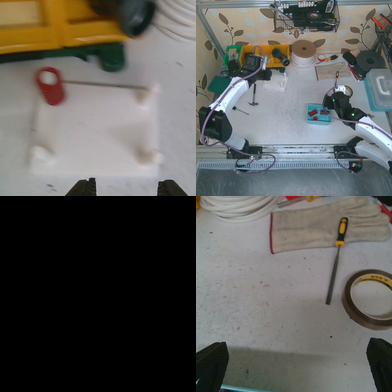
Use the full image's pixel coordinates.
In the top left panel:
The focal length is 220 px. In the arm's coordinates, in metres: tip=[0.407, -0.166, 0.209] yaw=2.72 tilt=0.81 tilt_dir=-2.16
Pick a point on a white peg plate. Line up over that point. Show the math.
White peg plate: pixel (96, 140)
Where the gripper would land: (103, 194)
Gap right in the image ≈ -0.012 m
Gap up in the image ≈ 0.067 m
Image right, in the arm's axes = (cos(yaw), sin(yaw)) = (cos(2.72), sin(2.72)) = (-0.912, 0.409)
Image up, in the arm's axes = (-sin(yaw), cos(yaw)) = (-0.409, -0.912)
Move = gap right × image right + gap up × image up = -0.012 × (-0.912, 0.409) + 0.067 × (-0.409, -0.912) = (-0.016, -0.066) m
Target = tip + move = (0.407, -0.166) + (-0.016, -0.066) = (0.391, -0.232) m
Length of the move = √((-0.016)² + (-0.066)²) = 0.068 m
Lined up to begin with (within 0.02 m)? 0.068 ≥ 0.02, so no
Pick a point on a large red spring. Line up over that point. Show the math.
Large red spring: pixel (49, 87)
Where the gripper would land: (103, 194)
Gap right in the image ≈ -0.067 m
Gap up in the image ≈ 0.110 m
Image right, in the arm's axes = (cos(yaw), sin(yaw)) = (cos(2.72), sin(2.72)) = (-0.912, 0.409)
Image up, in the arm's axes = (-sin(yaw), cos(yaw)) = (-0.409, -0.912)
Move = gap right × image right + gap up × image up = -0.067 × (-0.912, 0.409) + 0.110 × (-0.409, -0.912) = (0.016, -0.128) m
Target = tip + move = (0.407, -0.166) + (0.016, -0.128) = (0.423, -0.294) m
Length of the move = √(0.016² + (-0.128)²) = 0.129 m
Lined up to begin with (within 0.02 m)? 0.129 ≥ 0.02, so no
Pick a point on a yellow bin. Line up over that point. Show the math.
Yellow bin: pixel (11, 41)
Where the gripper would land: (103, 194)
Gap right in the image ≈ -0.127 m
Gap up in the image ≈ 0.182 m
Image right, in the arm's axes = (cos(yaw), sin(yaw)) = (cos(2.72), sin(2.72)) = (-0.912, 0.409)
Image up, in the arm's axes = (-sin(yaw), cos(yaw)) = (-0.409, -0.912)
Move = gap right × image right + gap up × image up = -0.127 × (-0.912, 0.409) + 0.182 × (-0.409, -0.912) = (0.041, -0.218) m
Target = tip + move = (0.407, -0.166) + (0.041, -0.218) = (0.448, -0.384) m
Length of the move = √(0.041² + (-0.218)²) = 0.222 m
Lined up to begin with (within 0.02 m)? 0.222 ≥ 0.02, so no
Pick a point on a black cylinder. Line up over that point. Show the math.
Black cylinder: pixel (127, 8)
Where the gripper would land: (103, 194)
Gap right in the image ≈ 0.015 m
Gap up in the image ≈ 0.206 m
Image right, in the arm's axes = (cos(yaw), sin(yaw)) = (cos(2.72), sin(2.72)) = (-0.912, 0.409)
Image up, in the arm's axes = (-sin(yaw), cos(yaw)) = (-0.409, -0.912)
Move = gap right × image right + gap up × image up = 0.015 × (-0.912, 0.409) + 0.206 × (-0.409, -0.912) = (-0.098, -0.182) m
Target = tip + move = (0.407, -0.166) + (-0.098, -0.182) = (0.309, -0.348) m
Length of the move = √((-0.098)² + (-0.182)²) = 0.207 m
Lined up to begin with (within 0.02 m)? 0.207 ≥ 0.02, so no
